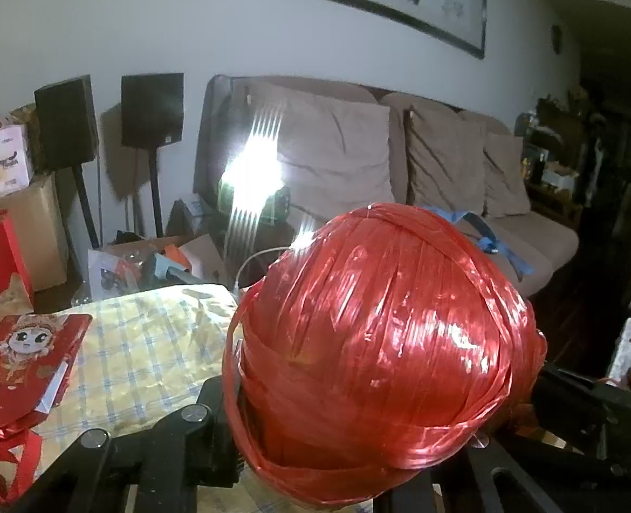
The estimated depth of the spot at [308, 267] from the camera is 76 millimetres.
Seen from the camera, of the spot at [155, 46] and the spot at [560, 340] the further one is the spot at [560, 340].
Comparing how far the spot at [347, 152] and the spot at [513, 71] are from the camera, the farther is the spot at [513, 71].
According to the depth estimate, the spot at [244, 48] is 1014 millimetres from the camera.
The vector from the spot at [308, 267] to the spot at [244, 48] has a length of 1229 millimetres.
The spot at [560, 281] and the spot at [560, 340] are 760 millimetres apart.
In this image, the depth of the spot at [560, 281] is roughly 1870 millimetres.
